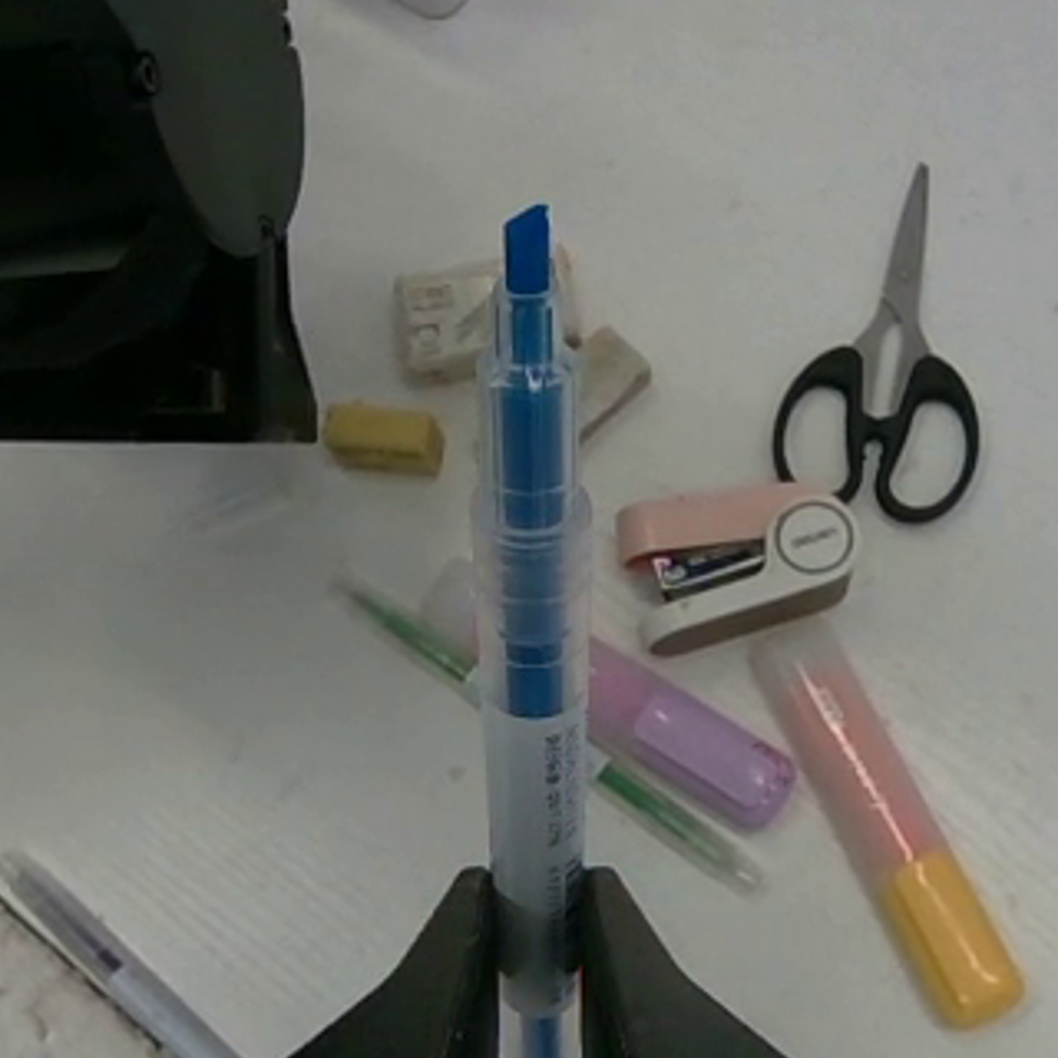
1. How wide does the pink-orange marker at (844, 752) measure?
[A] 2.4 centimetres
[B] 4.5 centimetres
[A]
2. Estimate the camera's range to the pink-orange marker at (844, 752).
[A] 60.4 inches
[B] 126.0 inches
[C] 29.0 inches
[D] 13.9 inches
[D]
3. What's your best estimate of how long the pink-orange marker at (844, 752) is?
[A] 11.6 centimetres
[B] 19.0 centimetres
[A]
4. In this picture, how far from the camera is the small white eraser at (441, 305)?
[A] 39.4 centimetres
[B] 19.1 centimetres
[A]
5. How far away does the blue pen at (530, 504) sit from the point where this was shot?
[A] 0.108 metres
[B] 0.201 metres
[A]
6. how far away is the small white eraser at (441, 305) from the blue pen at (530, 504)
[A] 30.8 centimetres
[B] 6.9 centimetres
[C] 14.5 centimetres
[A]
